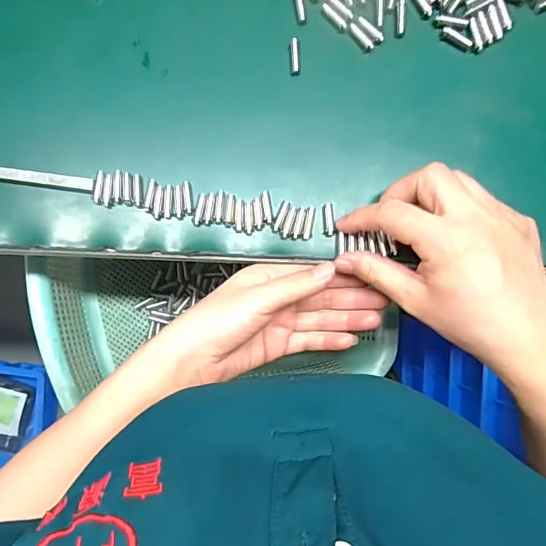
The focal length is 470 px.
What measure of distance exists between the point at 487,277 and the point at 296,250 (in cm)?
11.8

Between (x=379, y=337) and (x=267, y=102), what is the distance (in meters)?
0.210

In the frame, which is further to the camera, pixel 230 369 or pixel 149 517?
pixel 230 369

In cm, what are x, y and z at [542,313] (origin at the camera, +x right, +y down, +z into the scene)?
(14.9, 2.6, 28.1)

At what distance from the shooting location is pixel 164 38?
1.104 feet

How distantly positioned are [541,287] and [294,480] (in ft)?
0.620

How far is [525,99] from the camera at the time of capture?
0.348 m

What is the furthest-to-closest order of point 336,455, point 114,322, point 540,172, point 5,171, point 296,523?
point 114,322 → point 540,172 → point 5,171 → point 336,455 → point 296,523

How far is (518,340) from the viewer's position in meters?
0.275

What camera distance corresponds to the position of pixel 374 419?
21.8 centimetres

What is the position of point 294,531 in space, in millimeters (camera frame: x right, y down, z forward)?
(9, 101, 171)

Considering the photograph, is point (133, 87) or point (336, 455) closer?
point (336, 455)

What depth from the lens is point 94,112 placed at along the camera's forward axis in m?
0.332

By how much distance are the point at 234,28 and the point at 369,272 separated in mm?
187

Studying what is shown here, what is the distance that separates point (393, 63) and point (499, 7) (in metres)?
0.072

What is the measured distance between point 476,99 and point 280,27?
0.139 metres

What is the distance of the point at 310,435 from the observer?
20.8 cm

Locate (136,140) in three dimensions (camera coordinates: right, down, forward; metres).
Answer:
(-0.096, -0.089, 0.332)

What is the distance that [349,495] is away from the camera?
0.187m

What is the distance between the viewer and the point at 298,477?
18.8cm

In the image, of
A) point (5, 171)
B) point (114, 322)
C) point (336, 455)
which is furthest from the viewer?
point (114, 322)

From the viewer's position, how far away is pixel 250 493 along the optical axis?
18.5 centimetres

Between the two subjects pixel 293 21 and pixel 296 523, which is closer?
pixel 296 523
